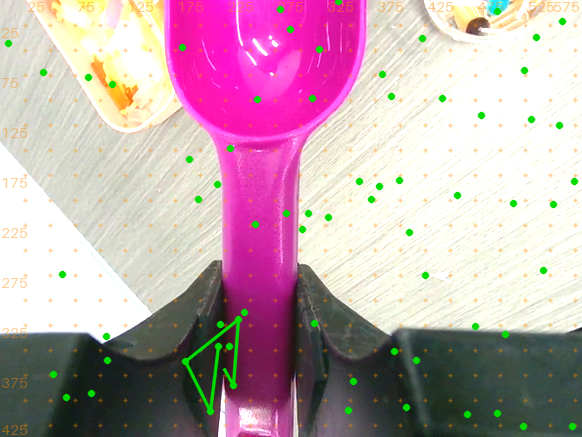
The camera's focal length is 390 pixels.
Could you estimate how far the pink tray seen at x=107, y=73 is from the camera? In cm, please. Approximately 38.6 cm.
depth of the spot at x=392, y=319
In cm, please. Approximately 39.8 cm.
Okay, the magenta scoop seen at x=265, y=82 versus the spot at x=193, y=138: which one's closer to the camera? The magenta scoop seen at x=265, y=82.
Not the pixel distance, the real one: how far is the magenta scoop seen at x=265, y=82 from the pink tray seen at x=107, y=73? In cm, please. Approximately 33.7 cm.
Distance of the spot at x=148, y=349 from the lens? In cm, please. Approximately 6.6 cm.
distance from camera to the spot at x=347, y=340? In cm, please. Approximately 7.5 cm.
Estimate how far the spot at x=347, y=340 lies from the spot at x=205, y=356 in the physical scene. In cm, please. Approximately 3.1 cm.
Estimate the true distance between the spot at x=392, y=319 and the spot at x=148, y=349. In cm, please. Approximately 36.4 cm.
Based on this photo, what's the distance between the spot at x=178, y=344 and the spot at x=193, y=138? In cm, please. Approximately 35.5 cm.
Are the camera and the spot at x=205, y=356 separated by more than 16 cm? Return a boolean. False
